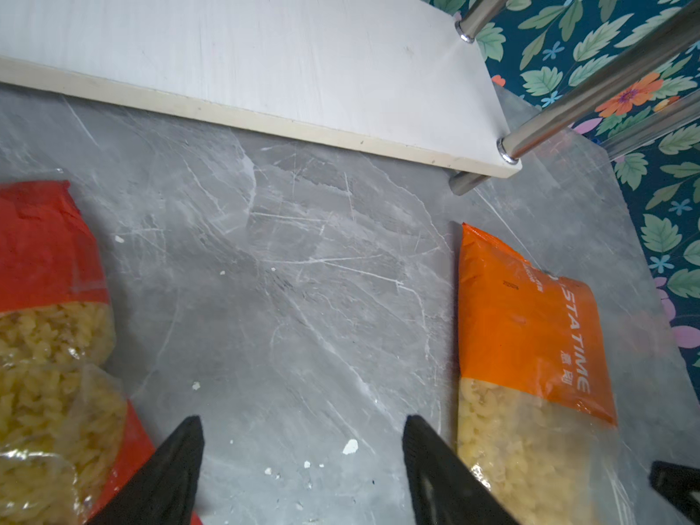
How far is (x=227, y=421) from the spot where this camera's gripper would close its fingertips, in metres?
0.12

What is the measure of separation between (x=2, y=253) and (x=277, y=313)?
15.2 cm

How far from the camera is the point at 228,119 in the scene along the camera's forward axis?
18.3 cm

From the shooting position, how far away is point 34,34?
0.417 ft

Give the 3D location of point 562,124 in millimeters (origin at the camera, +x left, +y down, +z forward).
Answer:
(-187, -115, 296)

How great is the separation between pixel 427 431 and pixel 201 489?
15.1 centimetres

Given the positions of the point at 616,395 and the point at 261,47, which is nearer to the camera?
the point at 261,47

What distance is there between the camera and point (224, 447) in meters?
0.17

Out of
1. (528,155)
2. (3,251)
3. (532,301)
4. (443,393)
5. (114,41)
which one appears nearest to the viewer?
(3,251)

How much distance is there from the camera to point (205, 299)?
7.57 inches

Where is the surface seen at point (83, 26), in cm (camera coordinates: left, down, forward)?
(14.6, -12.2, 14.2)

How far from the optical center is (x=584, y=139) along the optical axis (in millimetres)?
671

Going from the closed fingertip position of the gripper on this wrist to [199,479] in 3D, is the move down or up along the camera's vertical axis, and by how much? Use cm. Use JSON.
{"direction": "down", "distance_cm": 6.9}

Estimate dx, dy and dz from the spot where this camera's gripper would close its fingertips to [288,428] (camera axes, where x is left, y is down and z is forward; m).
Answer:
(0.028, 0.055, 0.104)

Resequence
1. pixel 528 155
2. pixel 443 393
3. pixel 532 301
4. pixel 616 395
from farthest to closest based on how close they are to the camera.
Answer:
pixel 528 155 → pixel 616 395 → pixel 532 301 → pixel 443 393

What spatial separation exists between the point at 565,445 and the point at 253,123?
363mm

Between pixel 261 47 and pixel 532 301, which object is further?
pixel 532 301

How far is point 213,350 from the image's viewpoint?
185mm

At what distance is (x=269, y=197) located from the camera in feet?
0.80

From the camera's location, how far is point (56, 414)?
0.11m

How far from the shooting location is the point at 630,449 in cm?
40.1

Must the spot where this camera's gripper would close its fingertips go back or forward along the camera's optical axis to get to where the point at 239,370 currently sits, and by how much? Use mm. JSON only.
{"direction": "forward", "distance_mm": 98}

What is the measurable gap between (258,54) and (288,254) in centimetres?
13.8

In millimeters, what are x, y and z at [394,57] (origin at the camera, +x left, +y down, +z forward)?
(-39, -182, 288)

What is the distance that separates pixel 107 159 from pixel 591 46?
2.378 feet

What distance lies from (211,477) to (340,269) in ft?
0.55
